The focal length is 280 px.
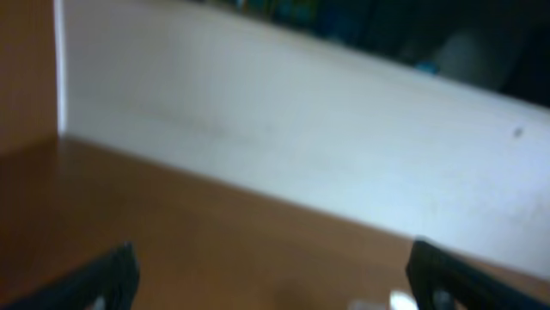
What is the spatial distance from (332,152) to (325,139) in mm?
37

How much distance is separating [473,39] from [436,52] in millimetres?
82

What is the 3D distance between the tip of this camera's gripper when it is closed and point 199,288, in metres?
0.38

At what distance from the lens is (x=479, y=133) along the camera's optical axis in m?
0.62

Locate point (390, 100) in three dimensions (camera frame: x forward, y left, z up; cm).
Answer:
(61.9, -25.5, 12.3)

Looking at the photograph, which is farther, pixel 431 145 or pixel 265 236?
pixel 431 145

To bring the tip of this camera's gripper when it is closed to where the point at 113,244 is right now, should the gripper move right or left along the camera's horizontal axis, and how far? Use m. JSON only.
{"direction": "left", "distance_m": 0.260}

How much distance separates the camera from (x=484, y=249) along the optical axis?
729 mm

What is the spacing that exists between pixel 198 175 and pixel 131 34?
35.6cm

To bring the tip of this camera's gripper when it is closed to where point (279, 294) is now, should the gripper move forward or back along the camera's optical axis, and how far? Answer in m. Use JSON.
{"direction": "forward", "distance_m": 0.356}

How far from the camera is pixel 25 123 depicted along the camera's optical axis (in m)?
0.60

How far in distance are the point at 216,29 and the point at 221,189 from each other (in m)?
0.36

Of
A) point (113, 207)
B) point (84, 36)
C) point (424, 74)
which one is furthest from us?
point (84, 36)

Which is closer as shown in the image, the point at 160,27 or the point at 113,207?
the point at 113,207

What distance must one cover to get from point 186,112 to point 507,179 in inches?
30.97

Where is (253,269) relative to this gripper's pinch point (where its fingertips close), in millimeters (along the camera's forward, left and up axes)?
(386, 37, -163)

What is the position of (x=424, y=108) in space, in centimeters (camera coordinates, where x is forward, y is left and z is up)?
(61.7, -33.0, 10.6)

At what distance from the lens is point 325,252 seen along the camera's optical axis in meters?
0.57

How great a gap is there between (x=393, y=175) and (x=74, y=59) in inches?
32.31

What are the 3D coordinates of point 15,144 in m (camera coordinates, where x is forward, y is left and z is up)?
(0.592, 0.557, 0.024)

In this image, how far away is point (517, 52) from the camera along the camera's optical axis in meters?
0.64

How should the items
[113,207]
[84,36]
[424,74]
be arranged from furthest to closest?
[84,36] > [424,74] > [113,207]

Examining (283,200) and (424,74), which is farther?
(283,200)

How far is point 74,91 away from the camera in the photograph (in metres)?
0.69

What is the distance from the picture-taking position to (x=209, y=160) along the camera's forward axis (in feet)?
2.37

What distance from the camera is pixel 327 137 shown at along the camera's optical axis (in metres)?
0.67

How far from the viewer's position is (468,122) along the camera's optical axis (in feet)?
2.03
